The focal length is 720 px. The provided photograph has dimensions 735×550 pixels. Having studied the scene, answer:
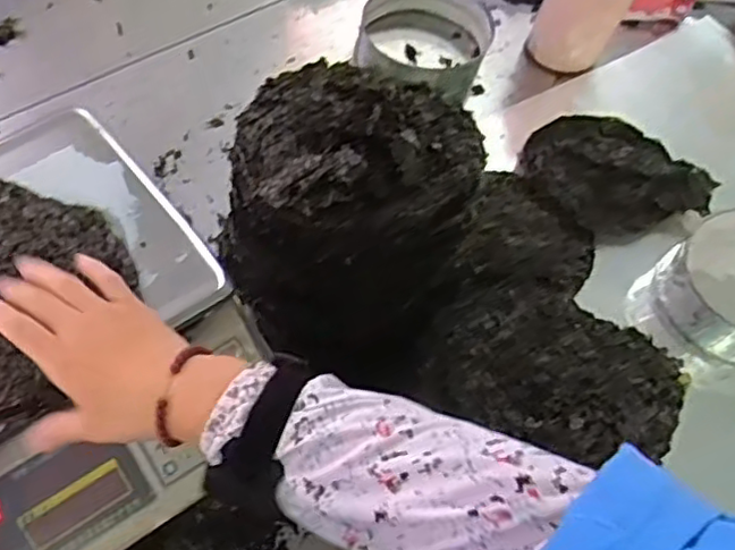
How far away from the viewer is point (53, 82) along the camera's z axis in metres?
1.040

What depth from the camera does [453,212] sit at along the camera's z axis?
0.606 metres

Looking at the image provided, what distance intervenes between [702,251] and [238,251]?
2.278 feet

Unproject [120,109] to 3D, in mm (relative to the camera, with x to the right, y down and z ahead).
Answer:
(-358, -239, 1034)

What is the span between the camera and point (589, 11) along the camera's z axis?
1203 millimetres

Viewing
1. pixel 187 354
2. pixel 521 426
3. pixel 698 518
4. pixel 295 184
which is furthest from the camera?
pixel 521 426

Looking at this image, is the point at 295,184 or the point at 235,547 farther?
the point at 235,547

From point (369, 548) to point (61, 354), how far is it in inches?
8.28

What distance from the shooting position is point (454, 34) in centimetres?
123.9

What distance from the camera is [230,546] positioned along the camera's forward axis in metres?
0.695

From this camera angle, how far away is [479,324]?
2.219ft

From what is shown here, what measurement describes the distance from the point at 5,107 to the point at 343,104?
2.103 feet

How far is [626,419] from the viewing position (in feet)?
2.141

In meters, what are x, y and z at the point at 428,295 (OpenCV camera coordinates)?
(0.048, 0.022, 0.673)

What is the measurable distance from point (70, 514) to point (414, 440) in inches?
11.62

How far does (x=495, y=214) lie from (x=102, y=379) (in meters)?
0.668

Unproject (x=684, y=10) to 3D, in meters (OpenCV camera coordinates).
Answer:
(0.449, -0.380, 1.317)

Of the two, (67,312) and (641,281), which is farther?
(641,281)

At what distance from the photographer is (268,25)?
124.7 centimetres

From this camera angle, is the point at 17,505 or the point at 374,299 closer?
the point at 17,505

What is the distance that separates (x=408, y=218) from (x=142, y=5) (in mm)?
807

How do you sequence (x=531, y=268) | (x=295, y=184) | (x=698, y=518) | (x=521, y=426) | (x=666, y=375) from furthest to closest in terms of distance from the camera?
(x=531, y=268)
(x=666, y=375)
(x=521, y=426)
(x=295, y=184)
(x=698, y=518)

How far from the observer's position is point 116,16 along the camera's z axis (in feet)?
3.721
